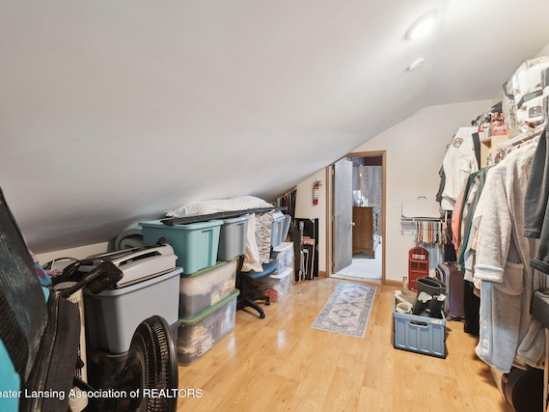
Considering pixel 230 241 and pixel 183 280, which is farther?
pixel 230 241

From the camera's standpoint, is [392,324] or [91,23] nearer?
[91,23]

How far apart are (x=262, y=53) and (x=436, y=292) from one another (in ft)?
7.61

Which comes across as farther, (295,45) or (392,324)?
(392,324)

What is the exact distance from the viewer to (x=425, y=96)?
10.5 ft

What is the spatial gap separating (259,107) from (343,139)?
181 cm

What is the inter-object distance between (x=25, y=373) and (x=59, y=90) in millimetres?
809

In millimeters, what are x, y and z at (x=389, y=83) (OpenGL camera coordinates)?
(886, 953, -2163)

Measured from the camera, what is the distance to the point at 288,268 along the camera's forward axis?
11.5ft

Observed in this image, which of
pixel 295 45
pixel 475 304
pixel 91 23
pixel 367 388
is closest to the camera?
pixel 91 23

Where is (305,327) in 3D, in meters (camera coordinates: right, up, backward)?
(0.28, -1.15, -2.59)

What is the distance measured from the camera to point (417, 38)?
168cm

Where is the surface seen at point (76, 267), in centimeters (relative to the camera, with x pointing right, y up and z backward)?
(-114, -35, -150)

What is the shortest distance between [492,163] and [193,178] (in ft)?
7.47

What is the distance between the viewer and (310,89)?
1.57 meters

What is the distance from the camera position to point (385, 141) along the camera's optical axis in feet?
12.5

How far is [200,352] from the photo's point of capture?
2056mm

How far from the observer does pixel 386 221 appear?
384cm

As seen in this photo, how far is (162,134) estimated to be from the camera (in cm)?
124

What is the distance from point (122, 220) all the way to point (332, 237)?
9.99 feet

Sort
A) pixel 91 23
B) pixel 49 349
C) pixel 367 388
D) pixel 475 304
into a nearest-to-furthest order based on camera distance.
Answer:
pixel 49 349 < pixel 91 23 < pixel 367 388 < pixel 475 304

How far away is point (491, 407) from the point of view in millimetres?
1669

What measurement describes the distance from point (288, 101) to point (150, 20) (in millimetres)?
937
